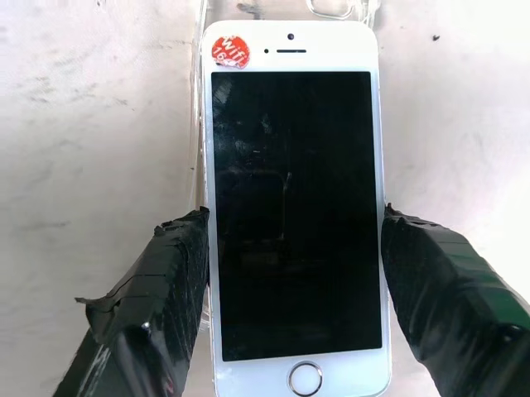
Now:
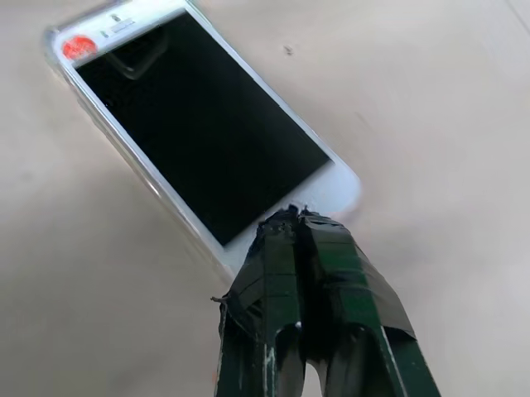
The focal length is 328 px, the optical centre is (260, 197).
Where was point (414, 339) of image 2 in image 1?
on the gripper
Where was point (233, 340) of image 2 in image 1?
on the gripper
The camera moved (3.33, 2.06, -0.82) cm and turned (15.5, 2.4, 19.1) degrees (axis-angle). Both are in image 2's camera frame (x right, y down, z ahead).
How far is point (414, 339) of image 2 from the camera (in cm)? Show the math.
Same point in image 1: it moves with the camera, so can't triangulate
Depth ≈ 5.8 cm
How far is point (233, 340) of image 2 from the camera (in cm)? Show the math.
Same point in image 1: it moves with the camera, so can't triangulate
Depth ≈ 5.7 cm
